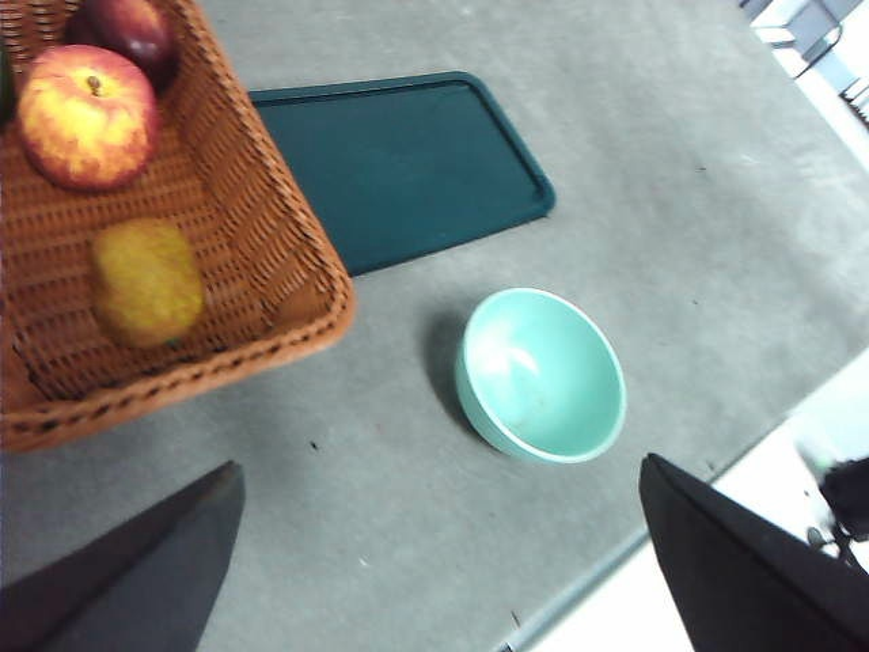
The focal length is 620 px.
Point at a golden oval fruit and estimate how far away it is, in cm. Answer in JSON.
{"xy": [145, 283], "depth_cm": 31.2}
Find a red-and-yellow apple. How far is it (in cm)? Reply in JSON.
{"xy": [86, 116], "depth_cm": 31.9}
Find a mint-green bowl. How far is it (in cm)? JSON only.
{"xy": [543, 375], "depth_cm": 45.7}
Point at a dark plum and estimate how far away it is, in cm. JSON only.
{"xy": [131, 30], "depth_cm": 36.1}
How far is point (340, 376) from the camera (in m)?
0.397
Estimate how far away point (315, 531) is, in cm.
34.8
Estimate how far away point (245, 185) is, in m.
0.384
